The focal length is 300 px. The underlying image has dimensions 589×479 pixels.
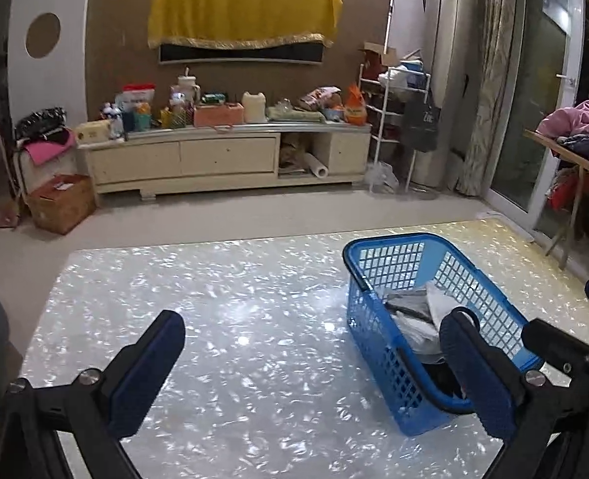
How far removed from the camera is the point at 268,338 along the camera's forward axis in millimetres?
412

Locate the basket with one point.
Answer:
(369, 322)

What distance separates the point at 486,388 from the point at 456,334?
0.087 ft

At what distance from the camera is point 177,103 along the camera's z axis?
135.8 cm

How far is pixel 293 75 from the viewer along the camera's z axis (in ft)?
5.53

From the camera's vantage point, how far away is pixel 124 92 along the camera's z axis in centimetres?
127.4

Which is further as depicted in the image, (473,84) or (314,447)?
(473,84)

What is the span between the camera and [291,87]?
1728mm

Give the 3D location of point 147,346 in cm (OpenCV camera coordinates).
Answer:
(-4.7, 3.4, 8.4)

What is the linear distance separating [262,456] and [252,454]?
0.035ft

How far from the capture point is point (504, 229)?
0.73 metres

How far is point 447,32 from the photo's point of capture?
55.00 inches

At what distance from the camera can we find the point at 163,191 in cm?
157.5

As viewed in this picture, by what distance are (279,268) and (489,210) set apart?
76.81 inches

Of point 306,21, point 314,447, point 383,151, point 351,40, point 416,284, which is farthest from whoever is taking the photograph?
point 383,151

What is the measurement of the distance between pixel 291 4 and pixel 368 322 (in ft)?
5.99

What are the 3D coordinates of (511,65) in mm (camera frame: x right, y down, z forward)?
(1503, -1194, 1435)
